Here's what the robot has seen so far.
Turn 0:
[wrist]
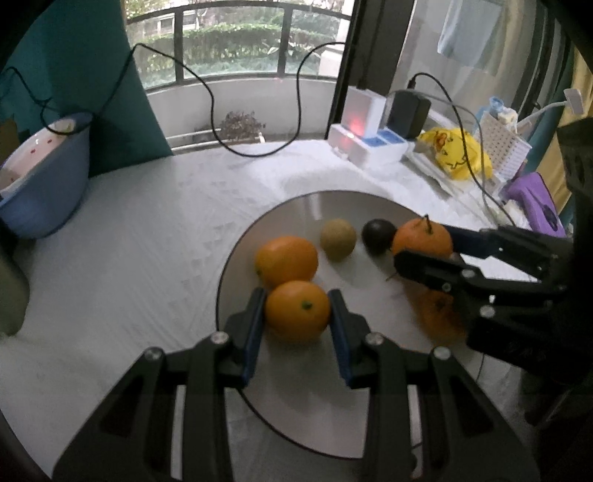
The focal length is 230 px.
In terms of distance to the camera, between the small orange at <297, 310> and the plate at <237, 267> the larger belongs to the plate.
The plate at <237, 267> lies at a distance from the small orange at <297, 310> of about 46 mm.
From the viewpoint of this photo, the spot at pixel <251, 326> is 86 mm away.
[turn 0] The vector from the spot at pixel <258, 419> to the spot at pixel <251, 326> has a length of 62 mm.
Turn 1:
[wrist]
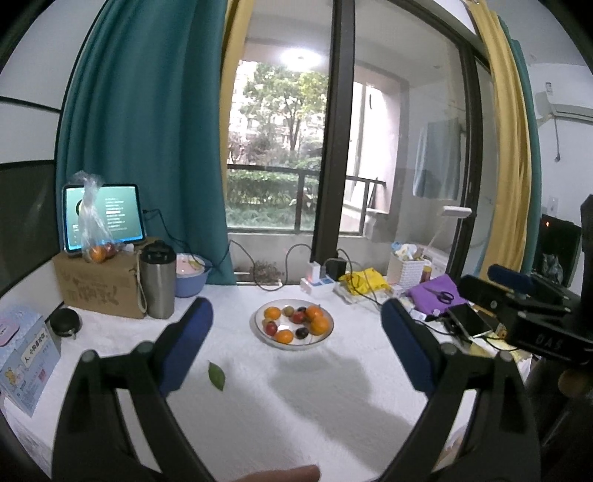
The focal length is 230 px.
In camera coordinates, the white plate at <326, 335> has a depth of 450 mm.
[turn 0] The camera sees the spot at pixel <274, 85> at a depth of 1365 mm.
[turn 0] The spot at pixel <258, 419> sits 92 mm from the camera.
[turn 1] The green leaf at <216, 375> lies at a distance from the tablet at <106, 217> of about 463 mm.
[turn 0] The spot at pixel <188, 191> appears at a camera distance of 189 mm.
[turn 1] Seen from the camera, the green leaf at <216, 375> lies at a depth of 327 mm.
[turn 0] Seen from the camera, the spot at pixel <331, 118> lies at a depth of 375 mm.
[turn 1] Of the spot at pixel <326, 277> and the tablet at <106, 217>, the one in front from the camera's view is the tablet at <106, 217>.
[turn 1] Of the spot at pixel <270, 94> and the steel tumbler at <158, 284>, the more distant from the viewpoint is the spot at pixel <270, 94>.
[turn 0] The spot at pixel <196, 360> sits 62 mm from the camera.
